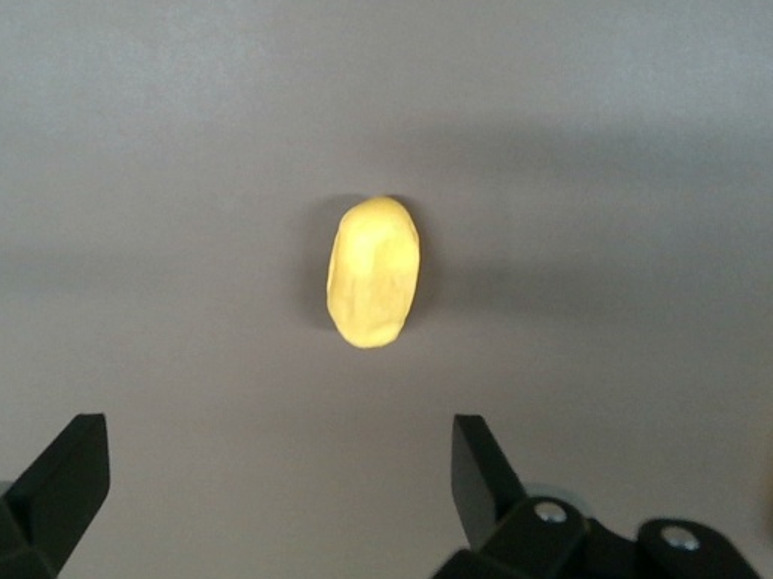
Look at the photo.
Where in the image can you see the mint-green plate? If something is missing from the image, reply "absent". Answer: absent
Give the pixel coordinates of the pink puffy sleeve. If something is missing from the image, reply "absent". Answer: absent
